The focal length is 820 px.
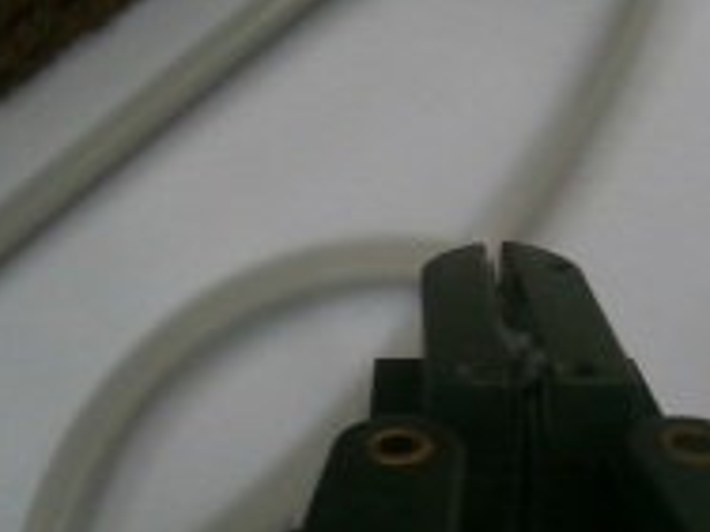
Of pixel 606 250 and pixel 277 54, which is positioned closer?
pixel 606 250

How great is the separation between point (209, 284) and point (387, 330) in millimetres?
42

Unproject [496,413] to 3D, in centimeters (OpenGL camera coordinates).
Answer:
(1.4, -1.4, -7.7)

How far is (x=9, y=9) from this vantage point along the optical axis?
0.200 metres

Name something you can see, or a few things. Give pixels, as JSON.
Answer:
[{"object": "hanger", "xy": [194, 318]}]

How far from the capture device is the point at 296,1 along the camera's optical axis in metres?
0.216

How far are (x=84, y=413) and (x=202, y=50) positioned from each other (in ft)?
0.313

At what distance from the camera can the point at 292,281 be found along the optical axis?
0.186 m

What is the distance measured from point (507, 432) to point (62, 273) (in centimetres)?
14.7

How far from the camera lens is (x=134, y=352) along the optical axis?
7.35 inches

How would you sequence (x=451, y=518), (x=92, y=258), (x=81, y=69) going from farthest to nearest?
(x=81, y=69), (x=92, y=258), (x=451, y=518)

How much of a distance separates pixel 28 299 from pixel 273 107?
2.88 inches

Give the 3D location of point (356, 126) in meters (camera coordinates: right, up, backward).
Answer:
(0.001, 0.033, -0.198)

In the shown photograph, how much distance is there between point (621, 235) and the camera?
174mm

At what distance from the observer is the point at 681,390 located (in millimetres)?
159

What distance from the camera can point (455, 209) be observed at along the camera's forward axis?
7.26 inches

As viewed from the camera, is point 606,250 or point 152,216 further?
point 152,216

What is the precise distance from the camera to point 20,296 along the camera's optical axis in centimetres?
19.8
